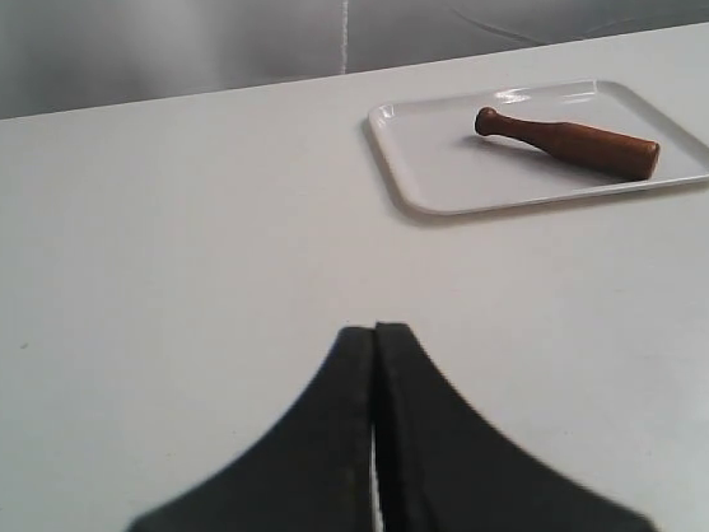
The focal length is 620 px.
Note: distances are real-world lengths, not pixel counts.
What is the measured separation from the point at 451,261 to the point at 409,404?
0.323 meters

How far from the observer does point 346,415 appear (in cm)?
8.5

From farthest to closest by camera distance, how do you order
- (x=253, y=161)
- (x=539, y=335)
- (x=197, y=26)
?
(x=197, y=26) → (x=253, y=161) → (x=539, y=335)

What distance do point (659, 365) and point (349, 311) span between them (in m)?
0.176

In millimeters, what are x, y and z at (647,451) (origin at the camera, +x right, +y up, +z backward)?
(139, -87, -303)

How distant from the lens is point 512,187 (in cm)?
45.1

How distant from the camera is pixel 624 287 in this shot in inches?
14.79

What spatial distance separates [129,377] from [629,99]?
0.454 m

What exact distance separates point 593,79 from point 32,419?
1.700 feet

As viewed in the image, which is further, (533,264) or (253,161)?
(253,161)

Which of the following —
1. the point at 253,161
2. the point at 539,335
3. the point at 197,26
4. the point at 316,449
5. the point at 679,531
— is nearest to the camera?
the point at 316,449

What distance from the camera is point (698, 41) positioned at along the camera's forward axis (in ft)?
2.040

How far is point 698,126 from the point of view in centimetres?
49.9

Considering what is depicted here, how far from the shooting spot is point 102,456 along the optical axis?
1.219ft

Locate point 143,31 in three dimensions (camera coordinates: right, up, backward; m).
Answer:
(-0.217, 0.242, -0.640)

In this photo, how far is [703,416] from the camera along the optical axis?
313 mm

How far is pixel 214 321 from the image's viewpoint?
41.3cm

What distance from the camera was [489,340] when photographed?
0.354 m

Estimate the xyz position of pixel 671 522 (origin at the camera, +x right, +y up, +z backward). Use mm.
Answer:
(138, -111, -280)

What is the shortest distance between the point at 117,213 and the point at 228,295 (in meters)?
0.158

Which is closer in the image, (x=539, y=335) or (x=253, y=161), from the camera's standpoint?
(x=539, y=335)

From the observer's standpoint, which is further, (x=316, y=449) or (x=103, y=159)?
(x=103, y=159)

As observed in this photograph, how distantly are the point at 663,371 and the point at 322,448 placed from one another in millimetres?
309
